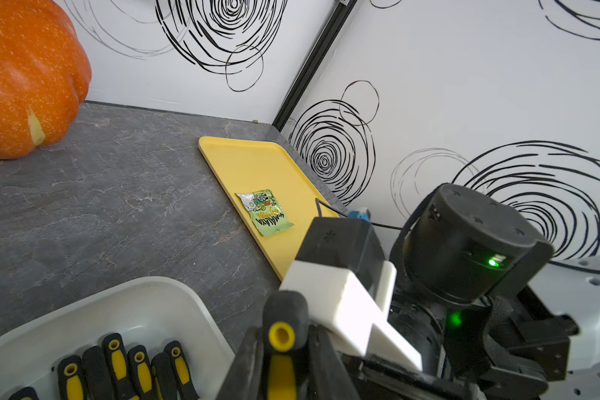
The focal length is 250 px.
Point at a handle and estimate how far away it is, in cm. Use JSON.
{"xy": [72, 379], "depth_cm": 20.2}
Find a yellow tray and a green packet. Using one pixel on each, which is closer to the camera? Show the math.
Yellow tray: at (250, 166), depth ≈ 58.3 cm
Green packet: at (260, 203), depth ≈ 49.7 cm
Depths: 49.7 < 58.3
Closer: green packet
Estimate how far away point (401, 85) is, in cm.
65.6
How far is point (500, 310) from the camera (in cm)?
17.7
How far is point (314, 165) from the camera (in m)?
0.846
